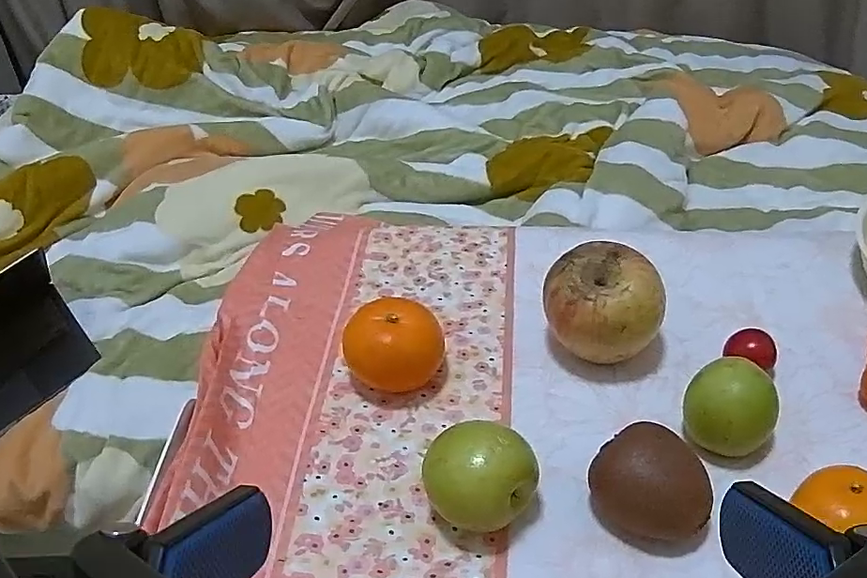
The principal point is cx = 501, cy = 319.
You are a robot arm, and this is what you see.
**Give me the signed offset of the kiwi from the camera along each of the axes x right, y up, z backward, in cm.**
(7.1, -7.0, -31.7)

